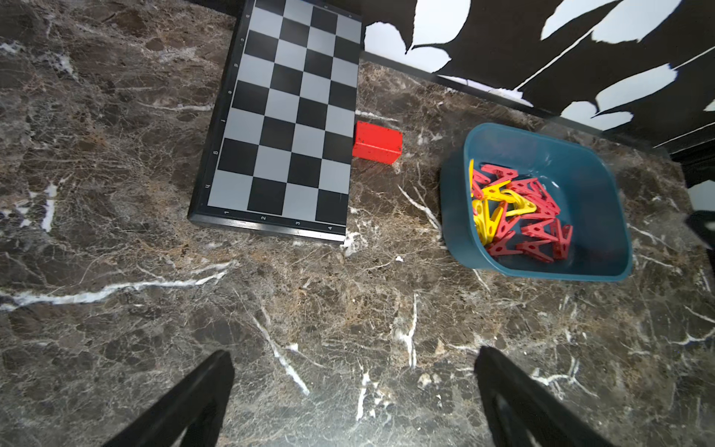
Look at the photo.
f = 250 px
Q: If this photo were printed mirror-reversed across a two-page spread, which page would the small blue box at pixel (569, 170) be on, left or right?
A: left
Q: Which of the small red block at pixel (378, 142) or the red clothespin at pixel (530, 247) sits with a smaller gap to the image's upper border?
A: the small red block
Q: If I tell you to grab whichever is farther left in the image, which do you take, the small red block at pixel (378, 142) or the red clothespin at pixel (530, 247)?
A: the small red block
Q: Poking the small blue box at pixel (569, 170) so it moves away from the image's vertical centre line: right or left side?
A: left
